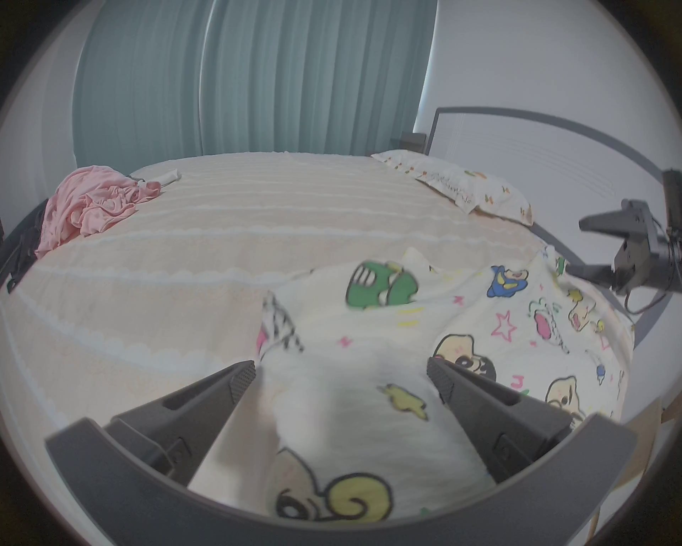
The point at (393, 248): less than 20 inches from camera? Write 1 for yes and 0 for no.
1
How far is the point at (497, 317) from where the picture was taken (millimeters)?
Roughly 101 millimeters
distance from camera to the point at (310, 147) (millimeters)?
Roughly 1221 millimeters
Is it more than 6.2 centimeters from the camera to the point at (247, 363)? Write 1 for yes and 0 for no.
1
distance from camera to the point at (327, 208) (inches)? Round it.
Roughly 11 inches
